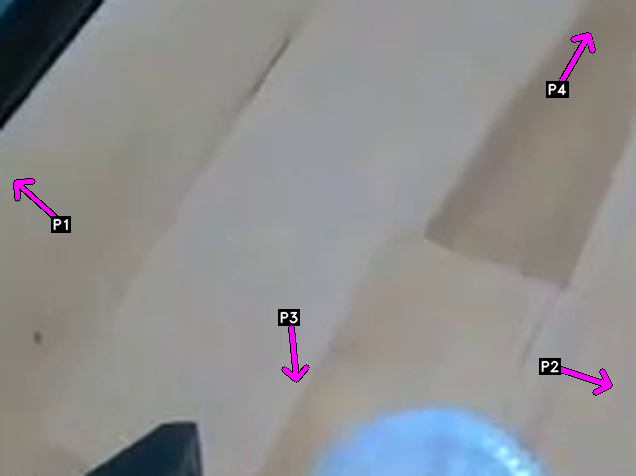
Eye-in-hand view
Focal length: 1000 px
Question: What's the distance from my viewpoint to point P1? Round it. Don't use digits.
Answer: Twenty-two centimetres.

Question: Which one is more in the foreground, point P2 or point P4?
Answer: Point P2.

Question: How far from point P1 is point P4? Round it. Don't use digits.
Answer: Thirteen centimetres.

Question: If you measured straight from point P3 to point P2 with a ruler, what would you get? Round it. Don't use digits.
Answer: Six centimetres.

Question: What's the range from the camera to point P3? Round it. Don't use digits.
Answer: Nineteen centimetres.

